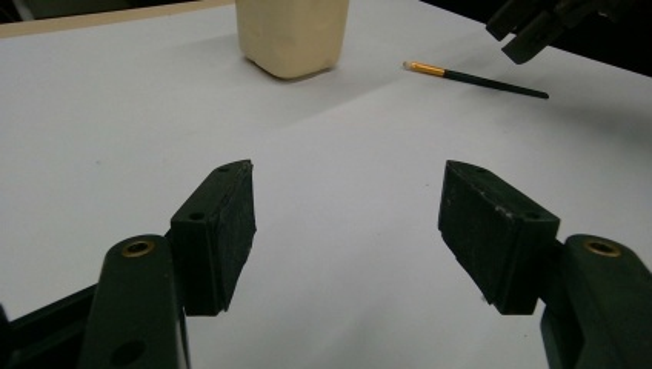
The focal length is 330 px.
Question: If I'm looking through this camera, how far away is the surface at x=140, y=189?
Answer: 19.8 centimetres.

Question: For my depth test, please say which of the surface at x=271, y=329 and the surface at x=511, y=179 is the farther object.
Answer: The surface at x=511, y=179.

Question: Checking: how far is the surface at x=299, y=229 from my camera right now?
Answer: 19.0 centimetres.

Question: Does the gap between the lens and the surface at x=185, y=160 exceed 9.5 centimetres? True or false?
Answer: True.

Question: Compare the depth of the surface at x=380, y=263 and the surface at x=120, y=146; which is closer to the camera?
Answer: The surface at x=380, y=263.

